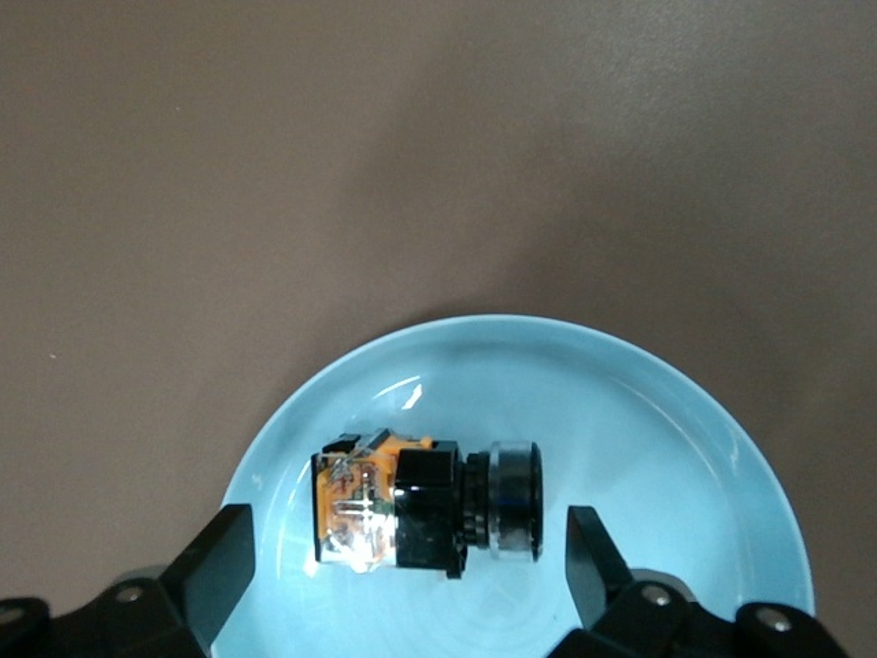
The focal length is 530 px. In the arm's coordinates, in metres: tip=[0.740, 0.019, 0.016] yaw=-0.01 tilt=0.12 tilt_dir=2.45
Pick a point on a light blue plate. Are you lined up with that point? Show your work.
Light blue plate: at (640, 446)
Where the gripper would land: (409, 535)
Error right in the image ≈ 0.072 m
Error up in the image ≈ 0.027 m
Image right, in the arm's axes = (cos(yaw), sin(yaw)) = (cos(-0.01), sin(-0.01)) = (1.000, -0.010)
Image up, in the arm's axes = (-sin(yaw), cos(yaw)) = (0.010, 1.000)
Move = error right · image right + error up · image up = 0.072 · (1.000, -0.010) + 0.027 · (0.010, 1.000) = (0.072, 0.026) m
New position = tip + move = (0.740, 0.019) + (0.072, 0.026) = (0.812, 0.045) m
Length of the move = √(0.072² + 0.026²) = 0.077 m
Lined up (within 0.02 m)? 0.077 ≥ 0.02, so no
